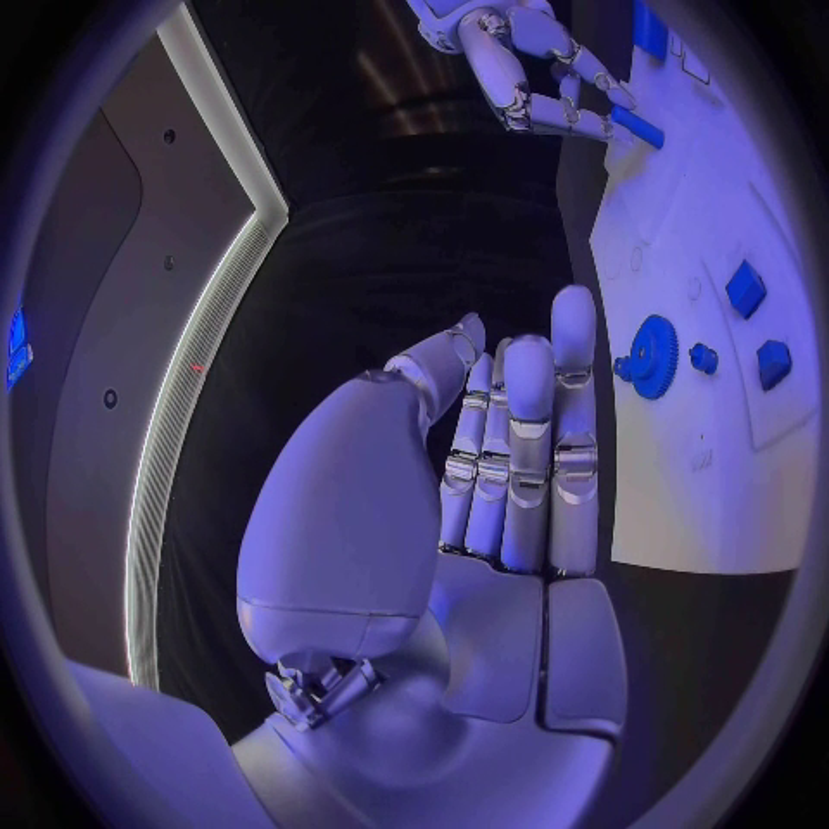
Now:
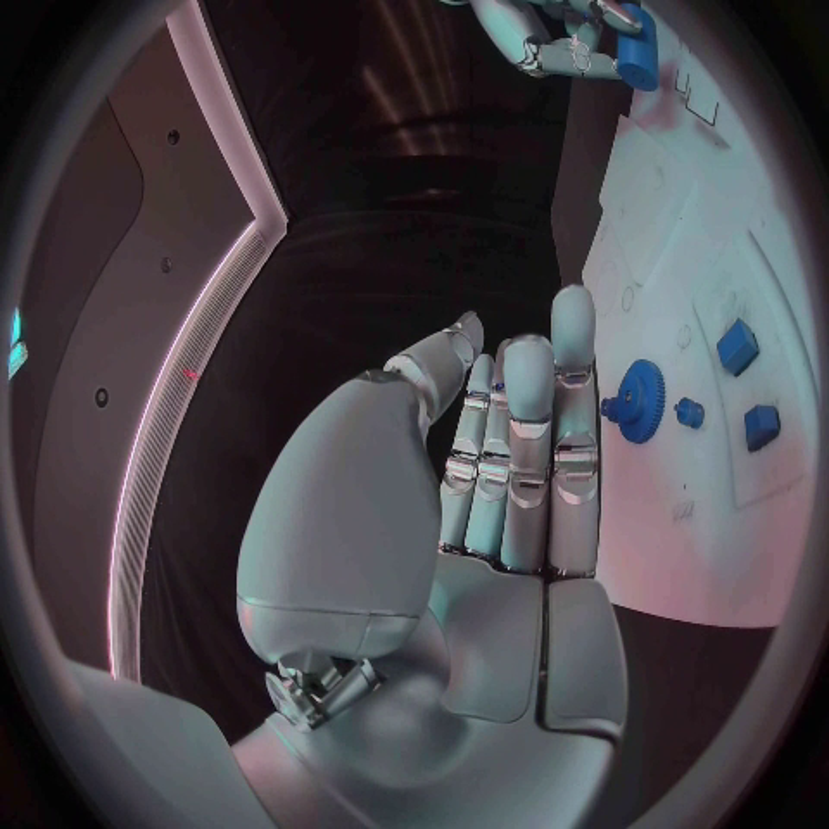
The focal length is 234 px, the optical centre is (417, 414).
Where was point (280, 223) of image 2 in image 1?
[281, 212]
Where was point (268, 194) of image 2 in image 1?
[268, 185]
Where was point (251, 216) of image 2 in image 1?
[251, 208]
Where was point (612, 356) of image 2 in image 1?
[623, 316]
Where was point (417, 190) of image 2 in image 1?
[418, 170]
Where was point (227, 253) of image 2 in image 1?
[228, 246]
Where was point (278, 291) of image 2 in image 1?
[282, 279]
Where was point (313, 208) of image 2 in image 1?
[313, 195]
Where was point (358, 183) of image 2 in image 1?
[358, 167]
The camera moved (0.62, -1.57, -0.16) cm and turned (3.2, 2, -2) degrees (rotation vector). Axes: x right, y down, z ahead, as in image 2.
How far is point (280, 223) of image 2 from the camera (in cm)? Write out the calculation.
Match in image 1: (281, 212)
Lens distortion: too large to triangulate
Depth by eye ~ 137.9 cm
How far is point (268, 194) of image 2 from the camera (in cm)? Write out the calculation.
Match in image 1: (268, 185)
Lens distortion: too large to triangulate
Depth by eye ~ 124.7 cm
